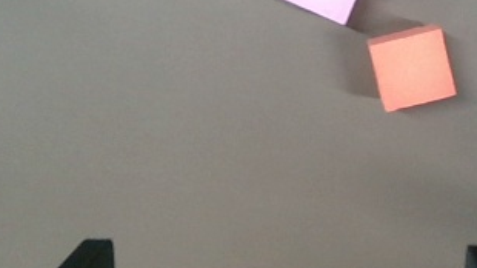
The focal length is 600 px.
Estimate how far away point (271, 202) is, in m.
0.591
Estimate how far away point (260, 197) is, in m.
0.591
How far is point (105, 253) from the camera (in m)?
0.144
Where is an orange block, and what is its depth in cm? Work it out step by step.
Position in the image: (410, 59)
Endpoints: (403, 32), (421, 104)
Apparent size = √((421 - 403)² + (104 - 32)²) = 74 px
Physical size ≈ 6.3 cm
Depth = focal length × physical size / apparent size = 600 × 6.3 / 74 = 51.1 cm
